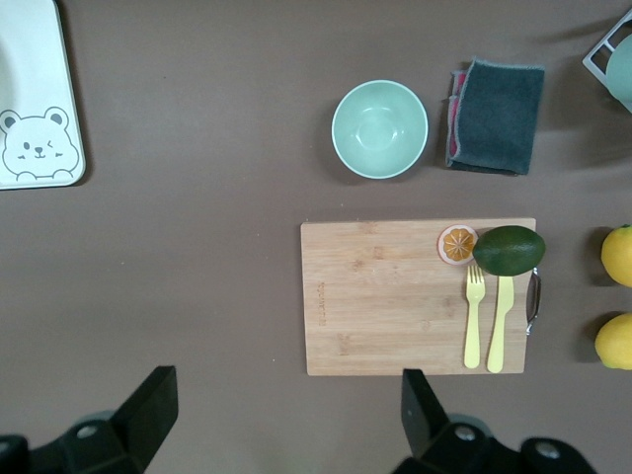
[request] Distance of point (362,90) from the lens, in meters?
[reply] About 0.482 m.
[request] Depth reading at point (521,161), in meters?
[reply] About 0.509 m.
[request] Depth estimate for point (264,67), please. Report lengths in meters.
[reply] About 0.525 m.
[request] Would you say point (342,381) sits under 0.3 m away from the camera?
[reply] No.
